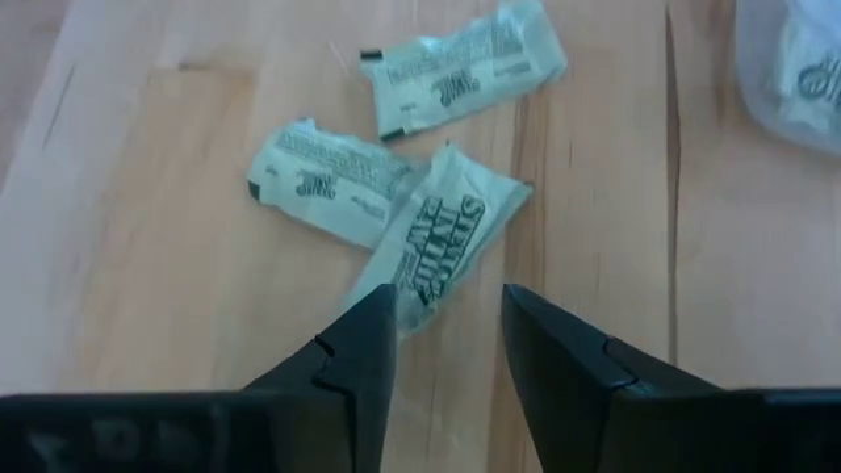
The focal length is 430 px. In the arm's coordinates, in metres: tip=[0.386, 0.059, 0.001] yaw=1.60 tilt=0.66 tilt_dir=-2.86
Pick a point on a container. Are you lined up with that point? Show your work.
Container: pixel (786, 28)
Where the gripper would land if lowered straight down: (463, 310)
Gap right in the image ≈ 0.083 m
Gap up in the image ≈ 0.068 m
Image right, in the arm's axes = (cos(yaw), sin(yaw)) = (cos(1.60), sin(1.60)) = (-0.029, 1.000)
Image up, in the arm's axes = (-sin(yaw), cos(yaw)) = (-1.000, -0.029)
Move = gap right * image right + gap up * image up = 0.083 * (-0.029, 1.000) + 0.068 * (-1.000, -0.029) = (-0.070, 0.081) m
New position = tip + move = (0.386, 0.059) + (-0.070, 0.081) = (0.316, 0.140) m
Distance to move = sqrt((-0.070)^2 + 0.081^2) = 0.107 m
Lined up (within 0.02 m)? 0.107 >= 0.02, so no
